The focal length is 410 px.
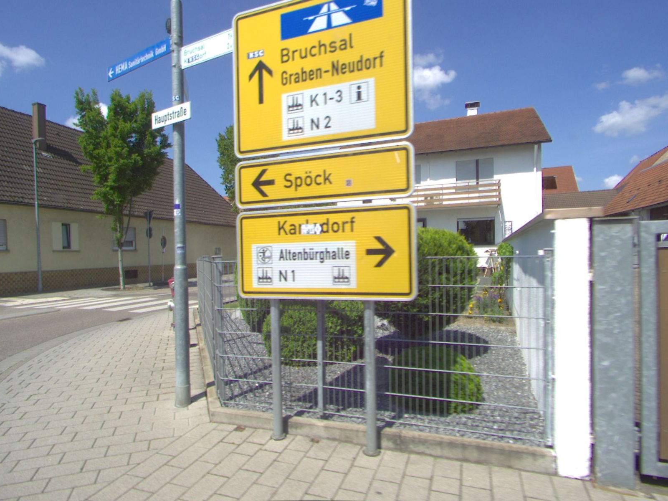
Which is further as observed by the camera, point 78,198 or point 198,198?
point 198,198

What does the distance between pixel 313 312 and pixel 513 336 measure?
14.2 ft

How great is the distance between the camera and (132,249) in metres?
23.0

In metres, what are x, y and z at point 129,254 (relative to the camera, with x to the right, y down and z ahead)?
(-11.70, 0.19, 22.85)

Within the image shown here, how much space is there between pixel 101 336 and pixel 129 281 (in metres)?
16.8

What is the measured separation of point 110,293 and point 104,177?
217 inches

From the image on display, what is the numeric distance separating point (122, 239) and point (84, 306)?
768cm

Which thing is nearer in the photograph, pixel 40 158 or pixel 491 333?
pixel 491 333

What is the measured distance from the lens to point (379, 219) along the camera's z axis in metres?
2.77

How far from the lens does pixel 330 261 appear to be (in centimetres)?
290

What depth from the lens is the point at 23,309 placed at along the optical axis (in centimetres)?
1219

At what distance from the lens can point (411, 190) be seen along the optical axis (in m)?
2.75

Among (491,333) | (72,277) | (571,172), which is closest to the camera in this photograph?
(491,333)

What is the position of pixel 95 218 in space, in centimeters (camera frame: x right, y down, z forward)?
(-1244, -161, 2072)

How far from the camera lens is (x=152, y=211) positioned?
20.8m

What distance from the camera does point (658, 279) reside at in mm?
2600

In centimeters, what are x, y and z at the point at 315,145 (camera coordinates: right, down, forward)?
(-13, -72, 294)

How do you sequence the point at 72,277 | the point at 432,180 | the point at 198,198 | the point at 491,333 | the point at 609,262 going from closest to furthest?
the point at 609,262
the point at 432,180
the point at 491,333
the point at 72,277
the point at 198,198

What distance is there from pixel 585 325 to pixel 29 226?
834 inches

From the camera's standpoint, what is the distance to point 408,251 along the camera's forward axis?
2726mm

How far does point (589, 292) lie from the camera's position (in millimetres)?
2664

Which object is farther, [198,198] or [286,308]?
[198,198]

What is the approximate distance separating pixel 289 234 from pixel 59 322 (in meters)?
9.24
